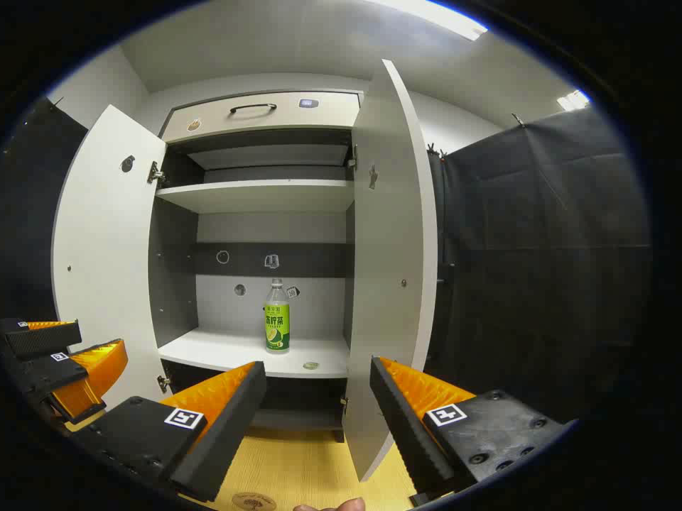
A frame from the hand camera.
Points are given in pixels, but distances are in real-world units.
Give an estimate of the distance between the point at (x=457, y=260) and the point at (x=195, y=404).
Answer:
About 122.3 centimetres
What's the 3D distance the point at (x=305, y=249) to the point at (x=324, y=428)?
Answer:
About 62.7 centimetres
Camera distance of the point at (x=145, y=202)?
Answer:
About 35.4 centimetres
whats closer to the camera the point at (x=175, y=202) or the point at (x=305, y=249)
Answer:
The point at (x=175, y=202)
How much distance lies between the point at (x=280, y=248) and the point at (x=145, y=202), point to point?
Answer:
About 45.4 centimetres
